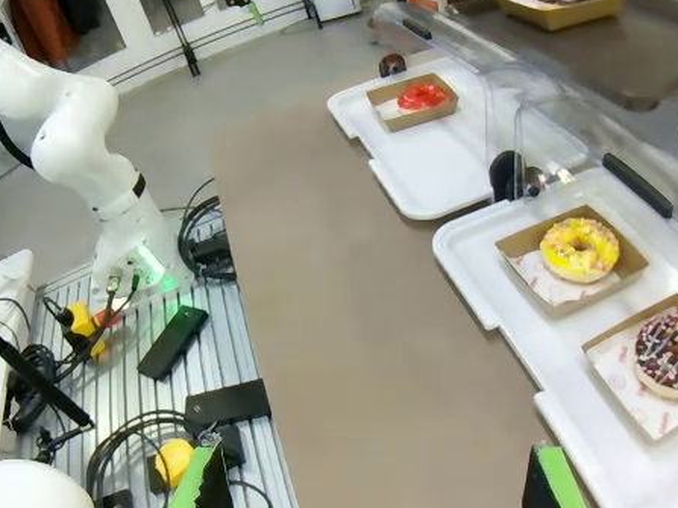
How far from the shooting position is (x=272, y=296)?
0.737m

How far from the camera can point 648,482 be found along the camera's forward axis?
41.9cm

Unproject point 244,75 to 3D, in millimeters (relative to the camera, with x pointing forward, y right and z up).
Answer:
(3665, -652, 1253)

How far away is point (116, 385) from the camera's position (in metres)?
0.891

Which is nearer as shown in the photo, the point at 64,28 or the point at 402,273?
the point at 402,273

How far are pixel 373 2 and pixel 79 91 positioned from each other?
3.745m

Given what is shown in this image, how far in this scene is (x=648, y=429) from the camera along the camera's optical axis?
0.446m

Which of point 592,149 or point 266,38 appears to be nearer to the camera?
point 592,149

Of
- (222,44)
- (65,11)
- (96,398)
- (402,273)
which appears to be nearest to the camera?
(402,273)

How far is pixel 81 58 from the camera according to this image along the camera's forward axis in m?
3.809

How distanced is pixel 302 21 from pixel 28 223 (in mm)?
2598

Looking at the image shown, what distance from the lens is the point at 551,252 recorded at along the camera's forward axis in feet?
2.049

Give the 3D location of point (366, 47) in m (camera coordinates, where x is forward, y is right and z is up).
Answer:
(3.479, 0.176, 1.373)

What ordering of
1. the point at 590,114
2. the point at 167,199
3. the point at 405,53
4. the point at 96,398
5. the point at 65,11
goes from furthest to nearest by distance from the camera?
the point at 65,11
the point at 167,199
the point at 405,53
the point at 96,398
the point at 590,114

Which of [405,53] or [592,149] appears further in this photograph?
[405,53]

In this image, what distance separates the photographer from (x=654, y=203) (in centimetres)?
41.5

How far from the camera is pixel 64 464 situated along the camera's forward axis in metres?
0.788

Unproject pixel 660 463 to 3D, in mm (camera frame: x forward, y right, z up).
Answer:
(428, 304, -191)

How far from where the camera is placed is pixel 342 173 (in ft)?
2.966

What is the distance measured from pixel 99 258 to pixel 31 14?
133.01 inches

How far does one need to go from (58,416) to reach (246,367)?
375 millimetres

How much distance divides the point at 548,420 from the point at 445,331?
0.575ft

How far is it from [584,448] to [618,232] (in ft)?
0.952
